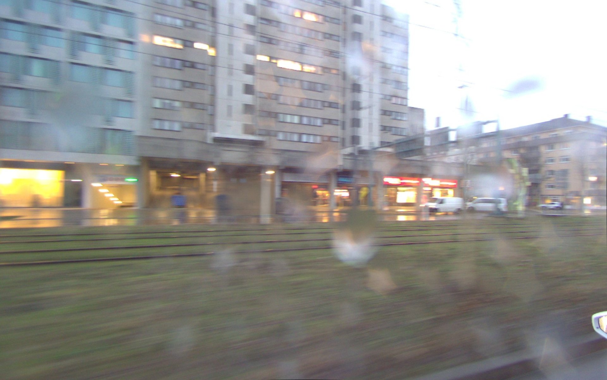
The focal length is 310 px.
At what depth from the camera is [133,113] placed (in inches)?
1206

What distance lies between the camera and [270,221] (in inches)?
596

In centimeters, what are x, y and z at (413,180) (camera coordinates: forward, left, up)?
(4478, -1555, 155)

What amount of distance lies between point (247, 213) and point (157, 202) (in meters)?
15.6

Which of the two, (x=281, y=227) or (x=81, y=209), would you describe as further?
(x=81, y=209)

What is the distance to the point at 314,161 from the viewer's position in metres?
37.0

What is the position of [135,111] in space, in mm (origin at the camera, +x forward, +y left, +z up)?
(30735, 16816, 7659)

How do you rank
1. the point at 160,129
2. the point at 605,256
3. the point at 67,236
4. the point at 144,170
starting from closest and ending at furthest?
the point at 605,256, the point at 67,236, the point at 144,170, the point at 160,129

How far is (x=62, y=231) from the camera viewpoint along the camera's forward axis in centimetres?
968

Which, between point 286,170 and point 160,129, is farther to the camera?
point 160,129

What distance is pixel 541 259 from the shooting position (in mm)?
6856

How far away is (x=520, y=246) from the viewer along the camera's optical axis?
8524 mm

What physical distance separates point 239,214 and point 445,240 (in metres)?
20.6

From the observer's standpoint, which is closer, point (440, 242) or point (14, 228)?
point (440, 242)

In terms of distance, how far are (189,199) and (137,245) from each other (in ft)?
115

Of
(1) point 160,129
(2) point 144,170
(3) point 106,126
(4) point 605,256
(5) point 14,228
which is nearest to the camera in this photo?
(4) point 605,256

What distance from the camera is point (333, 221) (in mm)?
15810

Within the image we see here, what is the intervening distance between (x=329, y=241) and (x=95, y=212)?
104ft

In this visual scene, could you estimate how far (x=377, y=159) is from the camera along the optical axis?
40.7 meters

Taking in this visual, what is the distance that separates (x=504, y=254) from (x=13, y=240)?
1211 cm

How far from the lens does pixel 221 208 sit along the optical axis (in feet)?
92.4

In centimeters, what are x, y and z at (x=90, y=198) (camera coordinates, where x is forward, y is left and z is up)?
(3237, 2237, -60)

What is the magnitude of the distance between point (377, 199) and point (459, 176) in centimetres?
3875
